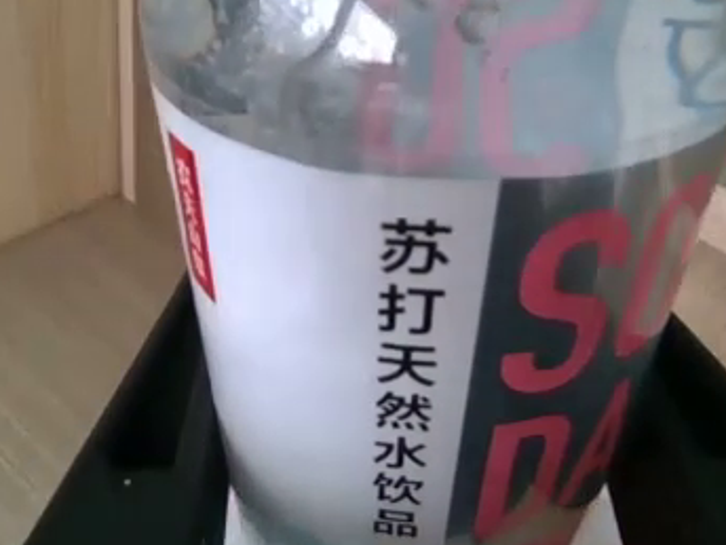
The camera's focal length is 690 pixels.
Taking 30 inches as the threshold, is the spot at <9, 537> beyond it from the camera? Write 1 for yes and 0 for no.
0
What's the depth to the spot at <32, 258>? (Unit: inches) Roughly is fine.
As far as I can tell, the spot at <32, 258> is 20 inches from the camera.
distance camera the spot at <68, 377>
(Unit: inches) Roughly is fine.
Measured from the camera, the spot at <68, 377> is 18 inches away.
Can you tell if the spot at <77, 393> is closer to the camera than the spot at <131, 72>? Write 1 for yes and 0 for no.
1
what is distance of the spot at <70, 417> to the camera
(Unit: inches) Roughly is fine.
The z-distance from the camera to the spot at <70, 417> is 17 inches.
what depth is the spot at <17, 117> at
(Unit: inches) Roughly is fine.
The spot at <17, 117> sits 19 inches from the camera.
